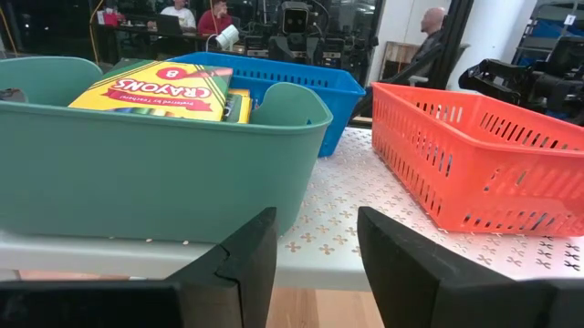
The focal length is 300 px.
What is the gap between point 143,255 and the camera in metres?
0.130

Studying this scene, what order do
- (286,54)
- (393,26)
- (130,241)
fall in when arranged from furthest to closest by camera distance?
(393,26), (286,54), (130,241)

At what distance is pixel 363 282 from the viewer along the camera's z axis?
5.46 inches

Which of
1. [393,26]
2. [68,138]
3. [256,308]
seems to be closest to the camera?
[256,308]

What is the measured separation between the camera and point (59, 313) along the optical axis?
1.41 inches

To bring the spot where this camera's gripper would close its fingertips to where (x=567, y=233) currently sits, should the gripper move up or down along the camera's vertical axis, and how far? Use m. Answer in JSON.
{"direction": "down", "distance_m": 0.022}

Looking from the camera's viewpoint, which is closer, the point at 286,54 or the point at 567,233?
the point at 567,233

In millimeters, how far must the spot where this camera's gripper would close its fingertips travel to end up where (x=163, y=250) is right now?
77

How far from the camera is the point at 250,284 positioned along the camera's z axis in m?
0.065

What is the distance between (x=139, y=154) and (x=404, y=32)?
16.410ft

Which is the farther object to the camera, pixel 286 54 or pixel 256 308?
pixel 286 54

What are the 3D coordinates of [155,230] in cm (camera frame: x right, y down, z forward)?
(-6.6, 3.0, 14.0)

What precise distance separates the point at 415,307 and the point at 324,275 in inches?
2.74

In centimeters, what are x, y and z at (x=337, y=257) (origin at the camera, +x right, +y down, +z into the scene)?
(2.0, 4.2, 13.8)

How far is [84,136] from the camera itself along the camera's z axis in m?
0.117

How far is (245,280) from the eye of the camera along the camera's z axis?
6.1 cm

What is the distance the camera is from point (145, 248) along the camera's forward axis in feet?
0.441

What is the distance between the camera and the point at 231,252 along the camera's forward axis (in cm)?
6.9

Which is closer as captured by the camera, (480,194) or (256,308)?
(256,308)

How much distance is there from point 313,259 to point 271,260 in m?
0.051

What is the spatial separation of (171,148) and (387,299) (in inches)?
3.83

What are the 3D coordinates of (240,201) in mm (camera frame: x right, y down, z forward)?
(-25, 16, 137)

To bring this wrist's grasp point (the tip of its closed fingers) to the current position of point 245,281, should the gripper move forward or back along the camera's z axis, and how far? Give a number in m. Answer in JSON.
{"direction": "back", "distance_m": 0.048}

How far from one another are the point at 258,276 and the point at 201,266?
0.051 feet

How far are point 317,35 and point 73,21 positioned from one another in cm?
555.4

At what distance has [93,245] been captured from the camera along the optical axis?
0.132m

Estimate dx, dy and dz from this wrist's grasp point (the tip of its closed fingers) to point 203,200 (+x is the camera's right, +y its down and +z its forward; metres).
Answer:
(-0.052, -0.003, 0.026)
